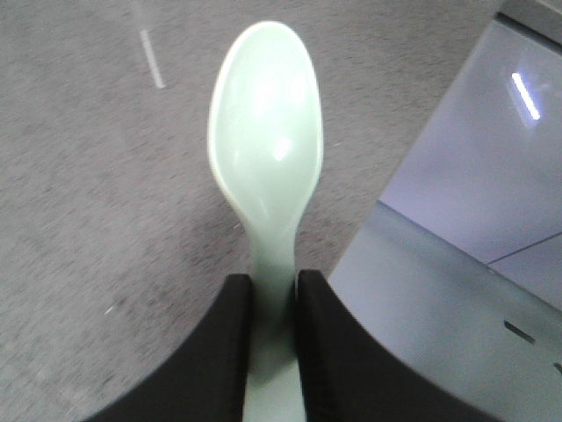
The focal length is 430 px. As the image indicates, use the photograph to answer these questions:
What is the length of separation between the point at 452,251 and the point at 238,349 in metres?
1.227

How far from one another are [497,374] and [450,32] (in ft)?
3.215

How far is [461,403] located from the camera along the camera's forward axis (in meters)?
0.063

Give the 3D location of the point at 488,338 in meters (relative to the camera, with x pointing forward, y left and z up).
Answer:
(1.218, -0.601, -0.402)

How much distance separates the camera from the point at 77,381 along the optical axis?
0.369 m

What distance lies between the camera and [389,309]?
1237 millimetres

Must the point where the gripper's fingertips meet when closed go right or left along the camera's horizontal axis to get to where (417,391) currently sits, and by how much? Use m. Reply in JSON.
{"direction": "right", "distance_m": 0.022}

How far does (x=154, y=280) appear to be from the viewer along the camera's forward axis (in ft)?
1.300

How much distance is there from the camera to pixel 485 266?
118.2 cm

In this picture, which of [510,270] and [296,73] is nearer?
[296,73]

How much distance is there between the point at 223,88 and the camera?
0.119m

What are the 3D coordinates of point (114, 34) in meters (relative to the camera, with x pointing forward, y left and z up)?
(0.563, 0.202, 0.203)

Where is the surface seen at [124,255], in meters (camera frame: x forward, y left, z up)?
(0.433, 0.146, -0.062)

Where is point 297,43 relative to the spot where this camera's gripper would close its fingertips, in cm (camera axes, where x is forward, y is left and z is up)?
(0.7, -0.7, 7.4)

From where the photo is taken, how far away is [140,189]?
467mm

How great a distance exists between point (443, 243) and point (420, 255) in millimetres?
139

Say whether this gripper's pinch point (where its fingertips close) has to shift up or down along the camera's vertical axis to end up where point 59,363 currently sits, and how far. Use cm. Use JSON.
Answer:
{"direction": "down", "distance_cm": 11.3}

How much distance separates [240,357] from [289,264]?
40 mm

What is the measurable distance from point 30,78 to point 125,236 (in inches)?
9.60

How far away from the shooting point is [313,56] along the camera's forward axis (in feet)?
1.839

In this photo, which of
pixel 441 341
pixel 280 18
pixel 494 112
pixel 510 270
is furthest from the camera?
pixel 441 341

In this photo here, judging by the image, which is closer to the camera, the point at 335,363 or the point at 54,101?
the point at 335,363

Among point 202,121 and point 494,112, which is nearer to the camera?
point 202,121

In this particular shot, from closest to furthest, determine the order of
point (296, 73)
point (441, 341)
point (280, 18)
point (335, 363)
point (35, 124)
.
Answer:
1. point (335, 363)
2. point (296, 73)
3. point (35, 124)
4. point (280, 18)
5. point (441, 341)

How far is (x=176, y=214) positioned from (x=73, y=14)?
0.335 m

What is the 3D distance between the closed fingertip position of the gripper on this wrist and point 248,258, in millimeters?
294

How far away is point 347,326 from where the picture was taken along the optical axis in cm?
8.8
